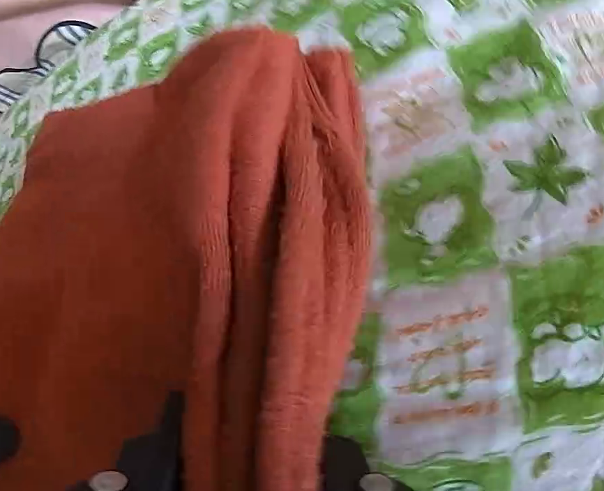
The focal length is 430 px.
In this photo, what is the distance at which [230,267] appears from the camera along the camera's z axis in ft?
0.362

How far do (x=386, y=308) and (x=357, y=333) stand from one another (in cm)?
1.2

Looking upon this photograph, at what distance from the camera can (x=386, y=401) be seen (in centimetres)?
11.5

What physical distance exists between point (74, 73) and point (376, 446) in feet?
1.259

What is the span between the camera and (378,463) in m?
0.107

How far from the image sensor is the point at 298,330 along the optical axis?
0.328 feet

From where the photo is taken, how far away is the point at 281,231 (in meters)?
0.114

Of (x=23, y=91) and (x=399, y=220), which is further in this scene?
(x=23, y=91)

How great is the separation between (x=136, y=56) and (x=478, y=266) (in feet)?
0.954

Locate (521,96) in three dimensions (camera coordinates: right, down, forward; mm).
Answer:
(78, -53, 129)

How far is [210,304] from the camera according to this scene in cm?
10.5

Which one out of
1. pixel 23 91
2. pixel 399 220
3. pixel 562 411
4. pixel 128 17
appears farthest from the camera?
pixel 23 91

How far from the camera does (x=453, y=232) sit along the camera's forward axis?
0.417ft

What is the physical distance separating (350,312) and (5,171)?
407mm

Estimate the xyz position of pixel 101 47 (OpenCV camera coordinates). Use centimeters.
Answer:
(-16.9, -18.2, 32.1)

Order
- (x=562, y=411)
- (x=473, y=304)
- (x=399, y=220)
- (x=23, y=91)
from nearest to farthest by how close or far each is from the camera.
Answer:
(x=562, y=411), (x=473, y=304), (x=399, y=220), (x=23, y=91)

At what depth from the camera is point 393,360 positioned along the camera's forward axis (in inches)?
4.72

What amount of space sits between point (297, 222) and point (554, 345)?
0.076 metres

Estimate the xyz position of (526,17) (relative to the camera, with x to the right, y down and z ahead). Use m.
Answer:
(0.092, -0.091, 0.135)

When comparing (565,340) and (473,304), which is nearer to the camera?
(565,340)

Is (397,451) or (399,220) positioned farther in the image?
(399,220)

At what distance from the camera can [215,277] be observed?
0.108m

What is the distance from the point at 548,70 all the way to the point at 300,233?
10.9 cm
